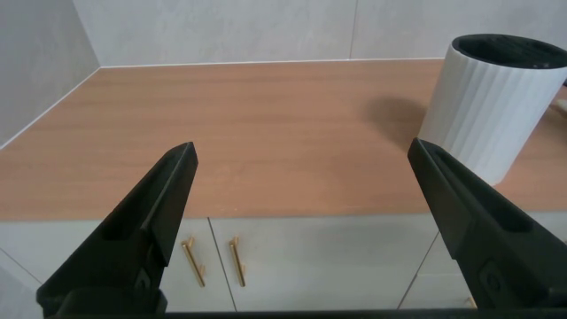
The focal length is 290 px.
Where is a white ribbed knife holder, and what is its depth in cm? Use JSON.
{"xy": [487, 106], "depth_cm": 38.8}
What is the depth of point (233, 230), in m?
0.485
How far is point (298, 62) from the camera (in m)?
0.904
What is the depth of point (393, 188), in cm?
46.3
